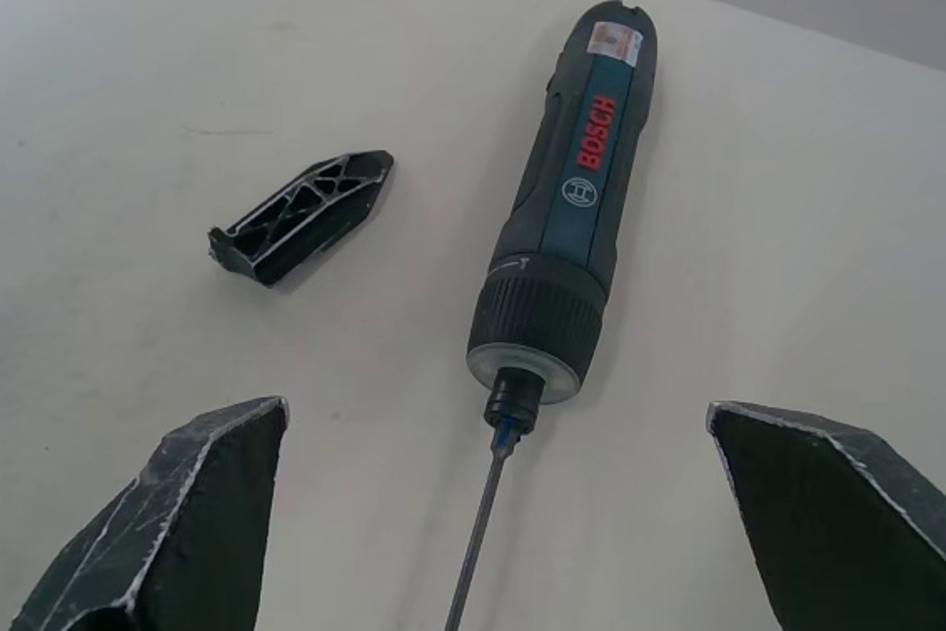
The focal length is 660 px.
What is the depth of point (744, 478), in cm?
9.4
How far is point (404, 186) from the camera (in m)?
0.238
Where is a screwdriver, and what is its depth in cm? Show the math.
Location: (536, 324)
Edges: (470, 331), (588, 367)
Span in pixels = √((588 − 470)² + (367 − 331)²) = 123 px
True span ≈ 3.6 cm
Depth = focal length × true span ÷ span in pixels = 660 × 3.6 ÷ 123 = 19.3 cm
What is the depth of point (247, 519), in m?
0.084
